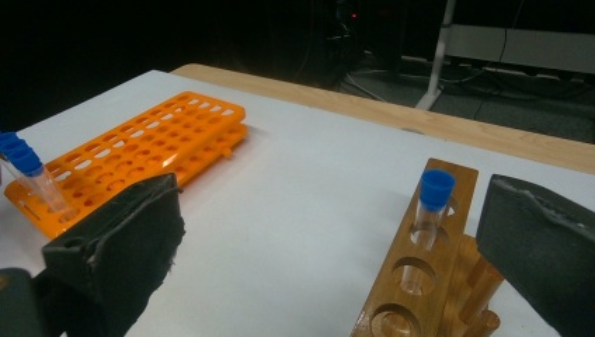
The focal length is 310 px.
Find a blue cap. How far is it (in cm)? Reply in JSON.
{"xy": [437, 187], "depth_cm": 15.3}
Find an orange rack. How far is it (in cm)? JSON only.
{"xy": [187, 132], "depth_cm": 36.0}
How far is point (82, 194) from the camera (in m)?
0.294
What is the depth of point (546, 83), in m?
1.685
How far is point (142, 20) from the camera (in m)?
1.218
